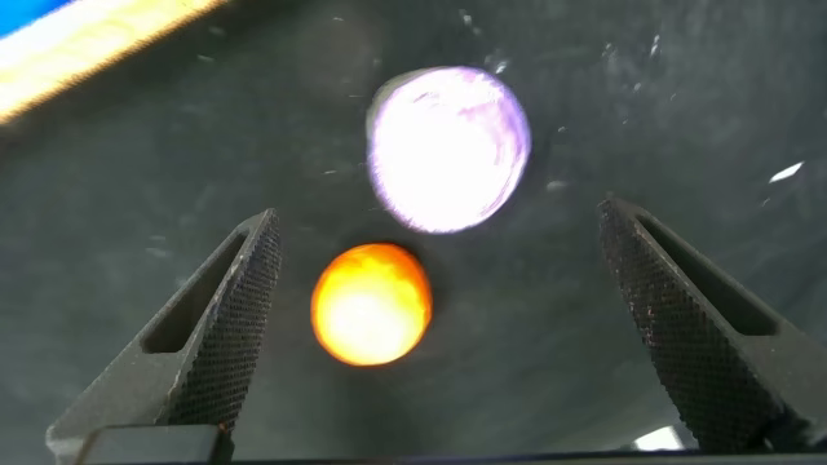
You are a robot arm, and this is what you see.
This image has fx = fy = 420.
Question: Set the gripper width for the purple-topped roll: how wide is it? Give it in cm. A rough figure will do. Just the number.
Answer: 6

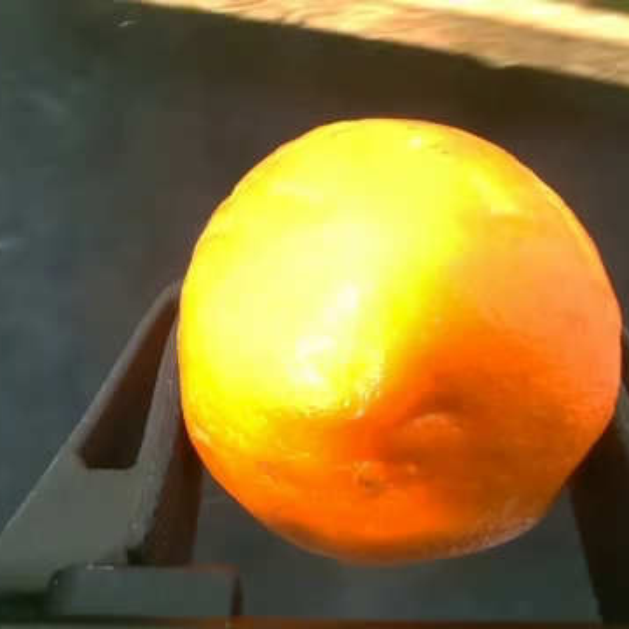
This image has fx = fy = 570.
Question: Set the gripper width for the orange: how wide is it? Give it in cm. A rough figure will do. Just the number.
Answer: 6

